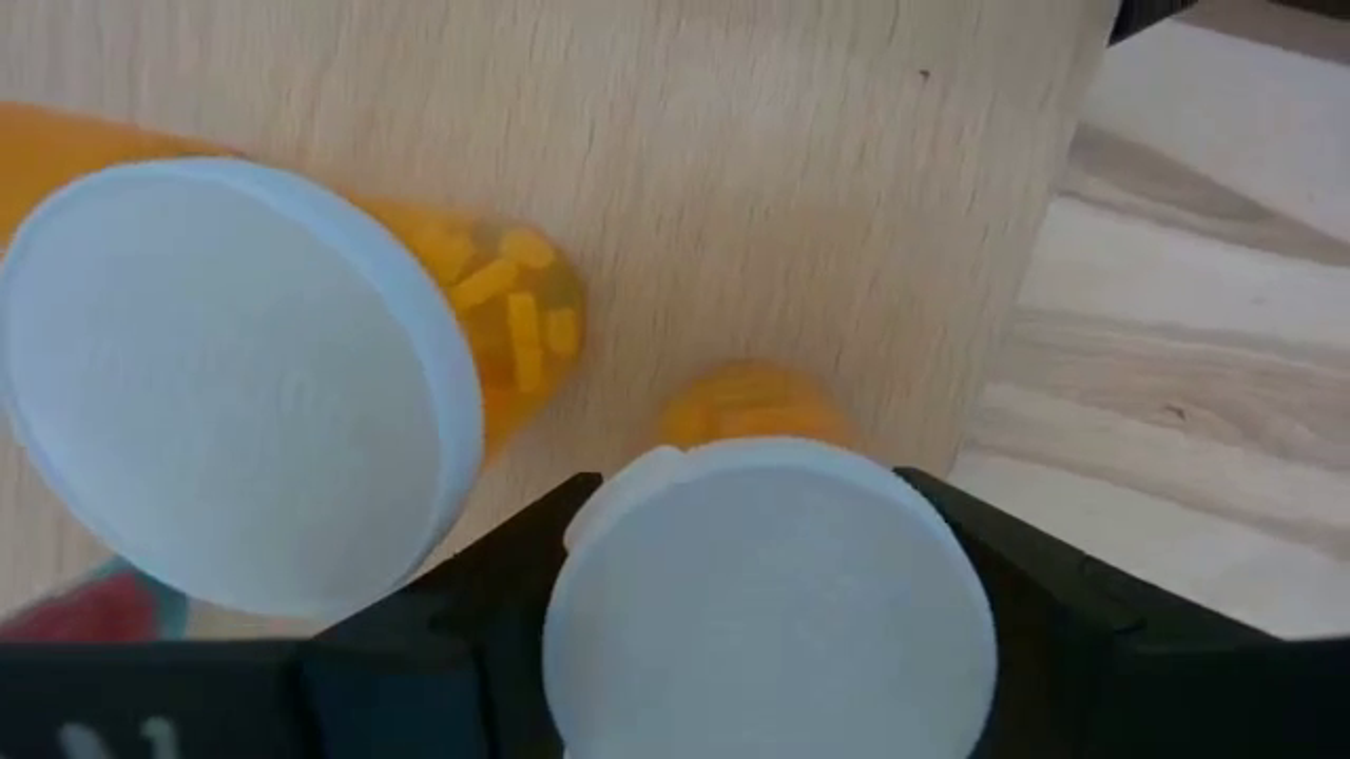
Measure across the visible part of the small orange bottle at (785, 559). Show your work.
Actual size ~ 3.8 cm
Opposite edges: (566, 559), (969, 559)
Apparent size = 969 - 566 = 403 px
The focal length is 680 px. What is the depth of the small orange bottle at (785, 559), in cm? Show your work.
Depth = focal length * actual size / apparent size = 680 * 3.8 / 403 = 6.4 cm
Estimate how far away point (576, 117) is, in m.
0.12
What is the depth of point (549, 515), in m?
0.09
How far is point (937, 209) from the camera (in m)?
0.12
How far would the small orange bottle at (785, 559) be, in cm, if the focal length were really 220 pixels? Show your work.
Depth = focal length * actual size / apparent size = 220 * 3.8 / 403 = 2.1 cm
